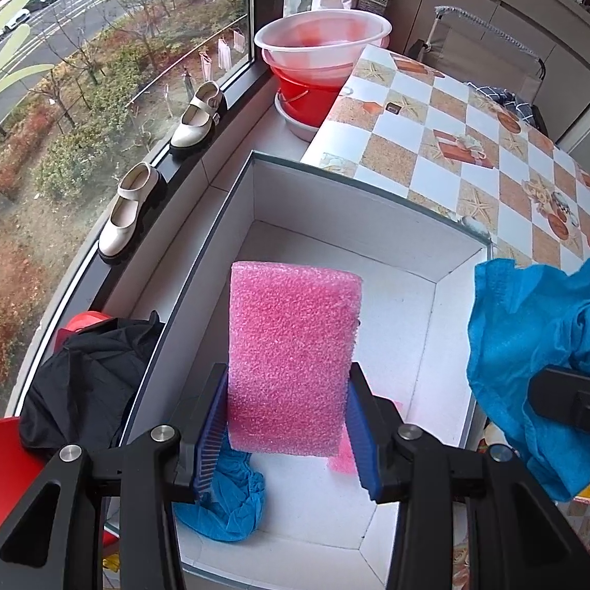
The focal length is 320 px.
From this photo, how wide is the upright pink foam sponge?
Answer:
Approximately 42 millimeters.
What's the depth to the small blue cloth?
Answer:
Approximately 202 millimeters.
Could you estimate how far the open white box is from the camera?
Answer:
Approximately 240 millimeters.
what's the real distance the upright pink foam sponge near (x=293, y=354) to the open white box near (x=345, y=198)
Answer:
Approximately 170 millimeters.
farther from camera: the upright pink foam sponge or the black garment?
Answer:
The black garment.
